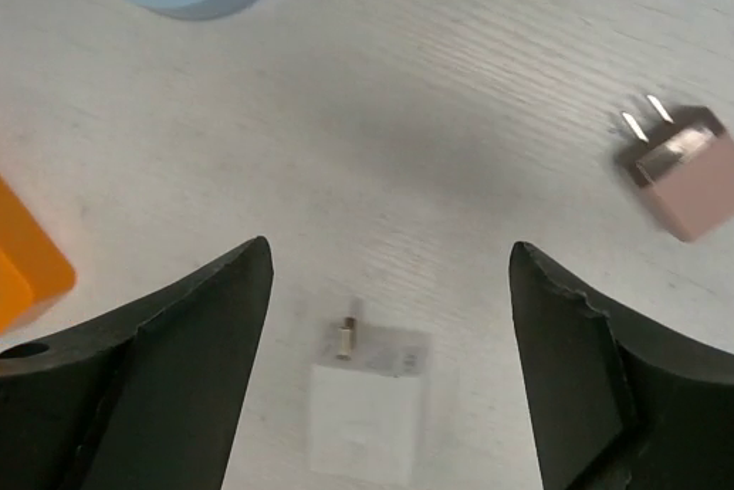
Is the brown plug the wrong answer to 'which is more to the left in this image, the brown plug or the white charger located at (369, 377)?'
Yes.

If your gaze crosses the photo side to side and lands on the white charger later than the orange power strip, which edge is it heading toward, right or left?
Right.

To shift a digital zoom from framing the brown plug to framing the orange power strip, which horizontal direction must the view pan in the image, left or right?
Left.

